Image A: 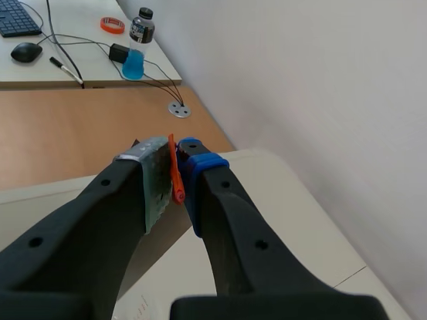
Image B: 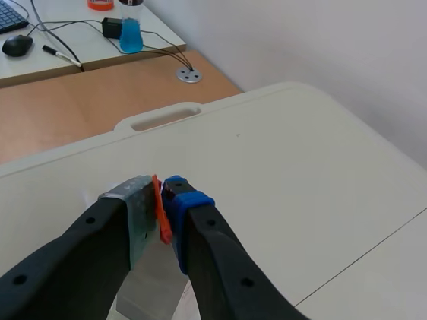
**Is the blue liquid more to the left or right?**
left

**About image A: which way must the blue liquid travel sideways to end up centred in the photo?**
right

